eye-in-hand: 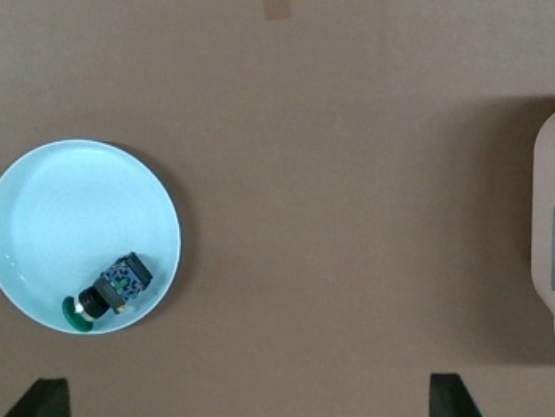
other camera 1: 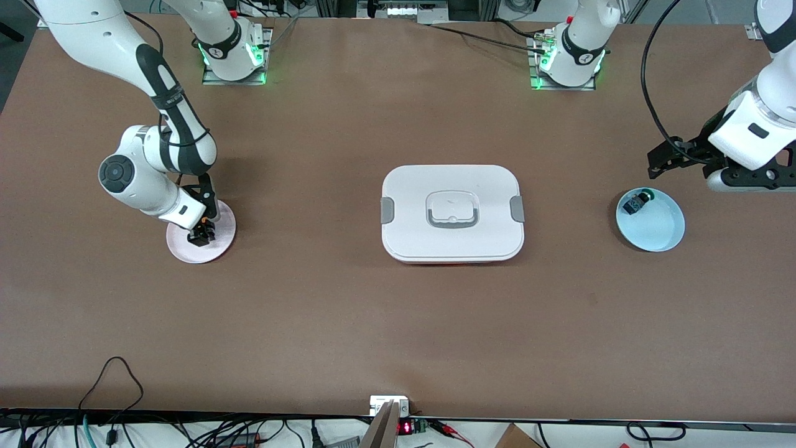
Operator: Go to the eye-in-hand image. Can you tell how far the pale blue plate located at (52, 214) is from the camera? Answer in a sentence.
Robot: The camera is separated from the pale blue plate located at (52, 214) by 58.6 centimeters.
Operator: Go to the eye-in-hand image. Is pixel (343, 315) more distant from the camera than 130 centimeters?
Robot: no
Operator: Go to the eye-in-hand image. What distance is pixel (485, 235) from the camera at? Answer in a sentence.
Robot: Pixel (485, 235) sits 56.4 centimeters from the camera.
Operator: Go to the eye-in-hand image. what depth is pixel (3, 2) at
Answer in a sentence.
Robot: The camera depth at pixel (3, 2) is 55.0 centimeters.
